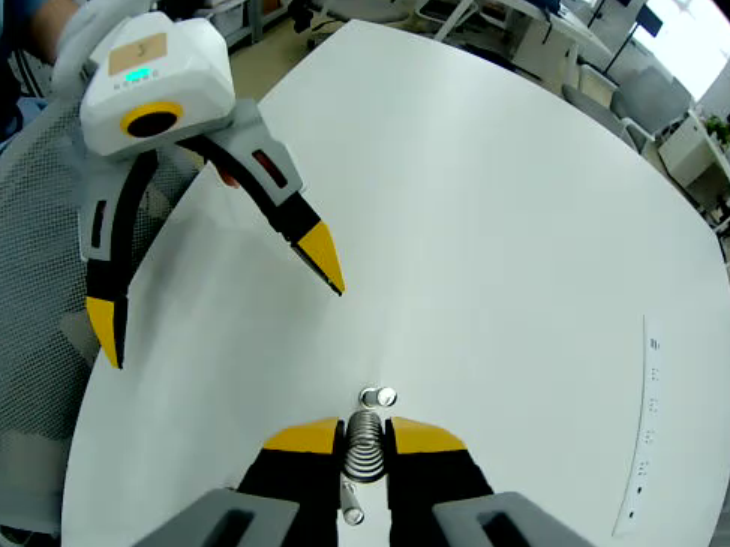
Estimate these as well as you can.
pixel (182, 261) depth (from camera) (mm) ... 246
viewer distance to pixel (213, 141) (mm) ... 148
more remote of pixel (426, 240) and pixel (558, 189) ... pixel (558, 189)
depth at pixel (321, 38) (mm) ... 1651
spatial distance pixel (321, 38) to pixel (182, 261) (mm) ... 2084
